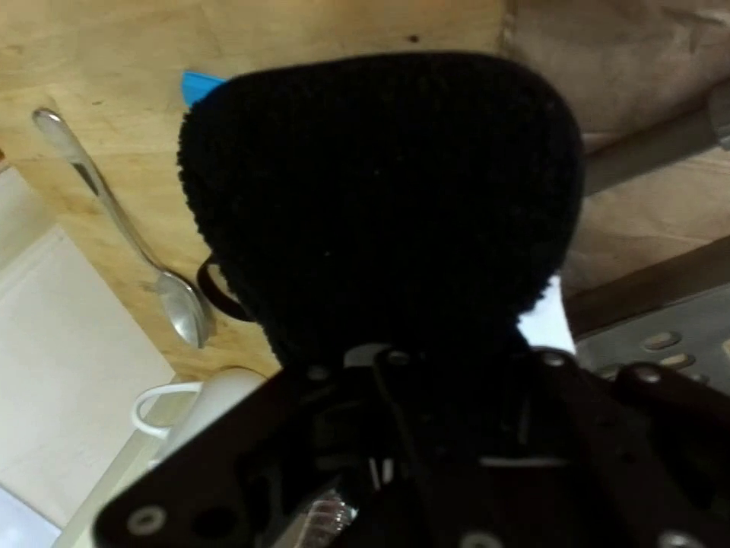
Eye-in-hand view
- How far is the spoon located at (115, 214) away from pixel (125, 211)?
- Approx. 0.7 cm
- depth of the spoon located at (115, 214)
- Approx. 36.8 cm
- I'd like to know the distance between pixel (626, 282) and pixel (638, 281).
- Approx. 0.5 cm
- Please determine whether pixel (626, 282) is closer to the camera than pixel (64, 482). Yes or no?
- Yes
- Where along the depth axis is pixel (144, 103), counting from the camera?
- Approx. 29.3 cm
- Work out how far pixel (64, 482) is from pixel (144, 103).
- Approx. 170.8 cm
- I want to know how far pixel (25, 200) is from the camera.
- Approx. 161.5 cm
